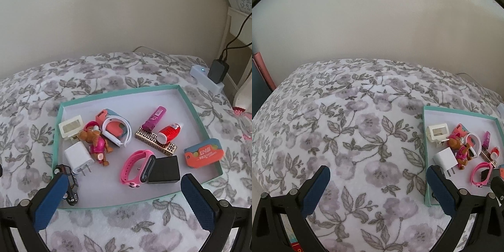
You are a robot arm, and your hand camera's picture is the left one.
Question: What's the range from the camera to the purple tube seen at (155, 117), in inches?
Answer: 10 inches, roughly.

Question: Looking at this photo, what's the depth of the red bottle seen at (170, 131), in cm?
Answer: Around 23 centimetres.

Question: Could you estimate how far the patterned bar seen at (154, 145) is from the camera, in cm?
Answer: The patterned bar seen at (154, 145) sits about 24 centimetres away.

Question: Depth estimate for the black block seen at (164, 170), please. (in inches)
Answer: I'd say 8 inches.

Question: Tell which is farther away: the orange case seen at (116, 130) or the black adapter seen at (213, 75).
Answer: It would be the black adapter.

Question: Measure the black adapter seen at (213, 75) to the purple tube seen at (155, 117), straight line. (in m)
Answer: About 0.24 metres.

